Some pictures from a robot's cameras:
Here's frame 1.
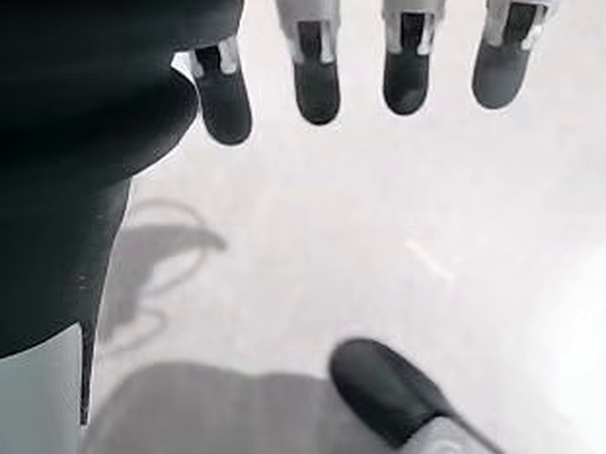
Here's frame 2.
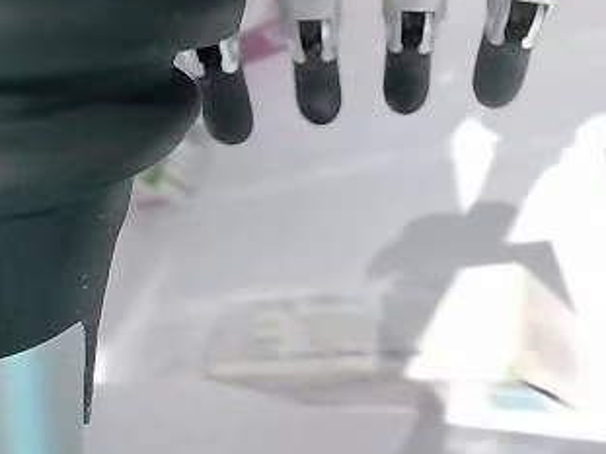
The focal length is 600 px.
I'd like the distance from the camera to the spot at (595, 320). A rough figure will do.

191mm

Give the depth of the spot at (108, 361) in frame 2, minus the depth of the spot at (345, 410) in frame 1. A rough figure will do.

-216mm

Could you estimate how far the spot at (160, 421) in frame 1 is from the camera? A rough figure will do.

599mm

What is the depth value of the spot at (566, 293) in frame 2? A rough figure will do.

202mm

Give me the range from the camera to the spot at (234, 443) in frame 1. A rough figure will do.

579mm

